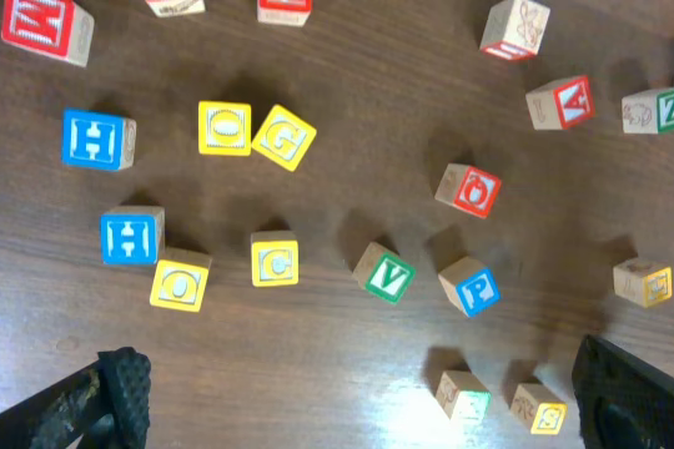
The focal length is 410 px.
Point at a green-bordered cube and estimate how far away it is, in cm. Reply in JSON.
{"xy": [382, 273], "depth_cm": 28.7}
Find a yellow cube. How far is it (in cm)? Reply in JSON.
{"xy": [286, 136], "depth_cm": 25.1}
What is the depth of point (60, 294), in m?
0.27
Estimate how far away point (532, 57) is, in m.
0.31
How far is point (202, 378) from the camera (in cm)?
30.4
